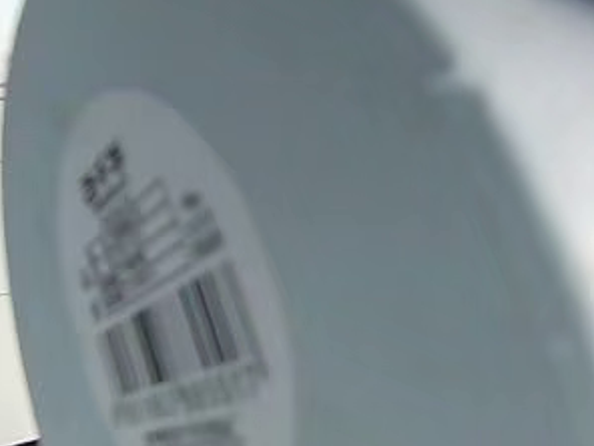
- How do the spot at pixel [31, 213] and the spot at pixel [203, 232] compare, which is closer to the camera?
[A] the spot at pixel [203, 232]
[B] the spot at pixel [31, 213]
- [A]
- How do the spot at pixel [189, 398] and the spot at pixel [524, 67] compare, which is closer to the camera?
[A] the spot at pixel [189, 398]
[B] the spot at pixel [524, 67]
- [B]
- How do the spot at pixel [235, 406] and the spot at pixel [536, 286] compare, which is closer to the camera?
[A] the spot at pixel [536, 286]
[B] the spot at pixel [235, 406]
- [A]
- How far is the spot at pixel [31, 213] from the spot at pixel [524, 67]?
[A] 0.129 m
[B] 0.074 m
- [B]
- How much distance separates the camera from the spot at pixel [259, 276]?
[A] 0.170 m
[B] 0.102 m
[C] 0.036 m
[D] 0.061 m
- [D]
